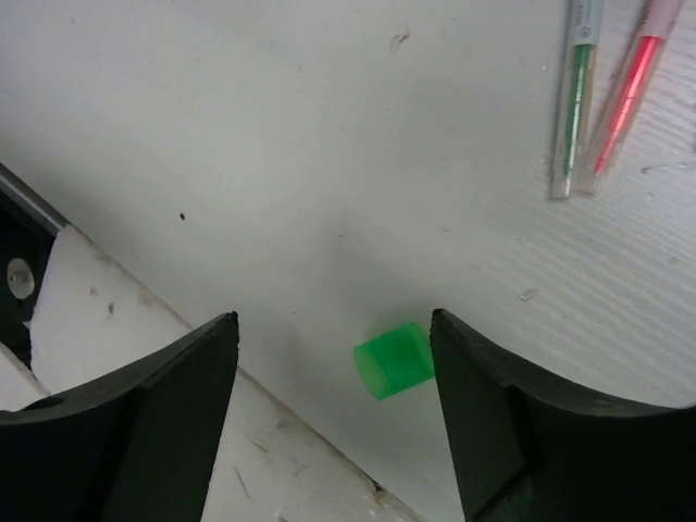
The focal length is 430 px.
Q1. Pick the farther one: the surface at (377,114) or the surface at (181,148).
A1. The surface at (181,148)

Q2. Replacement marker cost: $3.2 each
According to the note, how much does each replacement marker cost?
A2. Each replacement marker costs $3.2.

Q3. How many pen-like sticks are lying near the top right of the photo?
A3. Two

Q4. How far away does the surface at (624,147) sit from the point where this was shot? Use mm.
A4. Approximately 152 millimeters

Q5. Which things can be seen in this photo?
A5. Two dark gripper fingers, a small green cylinder, a green pen-like stick, a pink-red pen-like stick, a white surface

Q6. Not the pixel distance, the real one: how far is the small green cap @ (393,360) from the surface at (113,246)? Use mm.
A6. Approximately 195 millimeters

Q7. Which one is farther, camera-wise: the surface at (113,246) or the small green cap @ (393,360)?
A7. The surface at (113,246)

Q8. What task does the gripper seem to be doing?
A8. Reaching for a small object

